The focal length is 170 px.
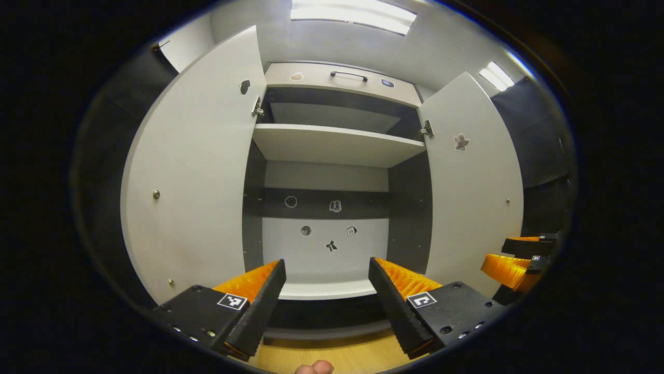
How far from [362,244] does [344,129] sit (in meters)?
0.510

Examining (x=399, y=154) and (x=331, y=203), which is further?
(x=331, y=203)

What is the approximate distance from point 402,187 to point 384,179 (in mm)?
125

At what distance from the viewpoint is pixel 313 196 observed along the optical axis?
62.7 cm

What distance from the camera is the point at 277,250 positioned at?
0.581 m

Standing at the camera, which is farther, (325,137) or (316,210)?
(316,210)

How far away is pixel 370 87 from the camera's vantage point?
1.292ft

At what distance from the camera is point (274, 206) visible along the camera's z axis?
0.596m

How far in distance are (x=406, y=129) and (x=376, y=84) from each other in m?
0.204

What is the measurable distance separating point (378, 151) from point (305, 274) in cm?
59.0

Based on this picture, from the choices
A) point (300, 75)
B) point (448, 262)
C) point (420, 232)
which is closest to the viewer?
point (448, 262)

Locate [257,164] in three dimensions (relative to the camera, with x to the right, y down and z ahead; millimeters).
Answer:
(-232, -88, 477)

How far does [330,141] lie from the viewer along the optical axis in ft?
1.378

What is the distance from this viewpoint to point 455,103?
26.0cm

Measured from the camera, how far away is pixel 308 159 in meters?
0.589

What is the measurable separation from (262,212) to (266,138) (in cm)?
31.9

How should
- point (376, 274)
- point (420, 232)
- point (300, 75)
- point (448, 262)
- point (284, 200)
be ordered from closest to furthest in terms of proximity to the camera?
point (376, 274) < point (448, 262) < point (300, 75) < point (420, 232) < point (284, 200)

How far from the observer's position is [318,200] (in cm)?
62.9

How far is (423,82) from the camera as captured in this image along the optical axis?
0.463 meters

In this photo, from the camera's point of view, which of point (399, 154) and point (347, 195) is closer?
point (399, 154)

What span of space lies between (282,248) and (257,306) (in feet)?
1.878

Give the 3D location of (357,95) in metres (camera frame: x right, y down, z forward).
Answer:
(0.076, -0.306, 0.403)

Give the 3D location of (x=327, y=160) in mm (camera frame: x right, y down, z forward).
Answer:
(-15, -121, 600)
